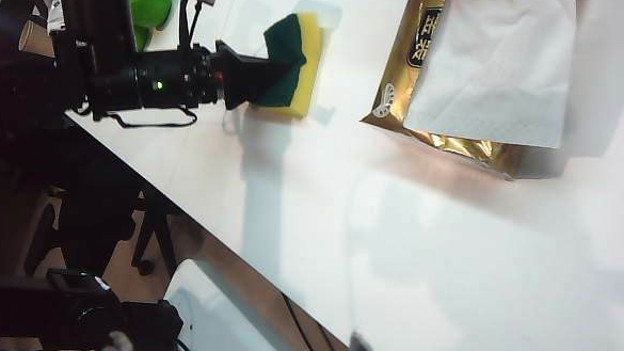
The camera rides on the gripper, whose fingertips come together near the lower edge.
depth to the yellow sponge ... 502 millimetres
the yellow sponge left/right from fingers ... 24 millimetres to the right
